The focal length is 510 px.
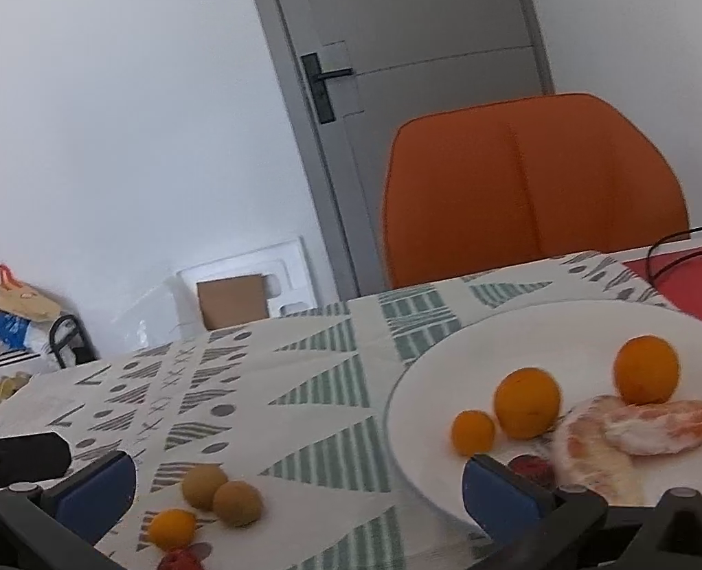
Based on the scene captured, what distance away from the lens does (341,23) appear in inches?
58.68

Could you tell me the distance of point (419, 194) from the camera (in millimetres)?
699

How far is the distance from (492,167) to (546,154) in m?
0.09

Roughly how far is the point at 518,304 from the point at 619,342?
5.09 inches

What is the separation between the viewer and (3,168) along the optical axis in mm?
1595

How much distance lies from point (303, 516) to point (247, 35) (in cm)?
159.1

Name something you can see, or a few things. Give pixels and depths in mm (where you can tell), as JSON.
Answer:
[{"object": "red fruit", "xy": [529, 466]}, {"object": "plate", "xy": [433, 430], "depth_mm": 260}]

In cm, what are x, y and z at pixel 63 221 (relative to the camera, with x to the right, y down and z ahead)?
(-105.0, -25.7, 167.5)

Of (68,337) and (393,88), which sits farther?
(68,337)

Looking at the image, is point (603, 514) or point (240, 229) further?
point (240, 229)

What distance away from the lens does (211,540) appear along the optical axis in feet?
0.79

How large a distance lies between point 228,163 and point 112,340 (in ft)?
2.68

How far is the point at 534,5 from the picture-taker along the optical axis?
1447mm

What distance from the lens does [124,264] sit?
1.73 m

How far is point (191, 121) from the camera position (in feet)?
5.20

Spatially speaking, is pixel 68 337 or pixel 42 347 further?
pixel 68 337

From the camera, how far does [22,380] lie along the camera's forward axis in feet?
5.47

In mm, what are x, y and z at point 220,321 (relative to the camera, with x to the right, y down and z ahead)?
(-450, 122, 1736)
